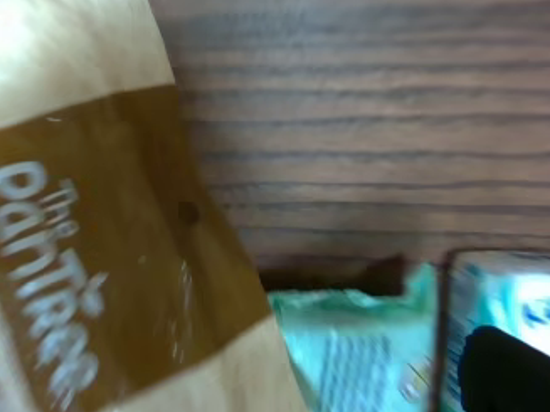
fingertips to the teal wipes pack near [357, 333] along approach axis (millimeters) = 40
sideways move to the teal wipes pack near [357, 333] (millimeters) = 42 right
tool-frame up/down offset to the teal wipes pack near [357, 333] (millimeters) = 33 down
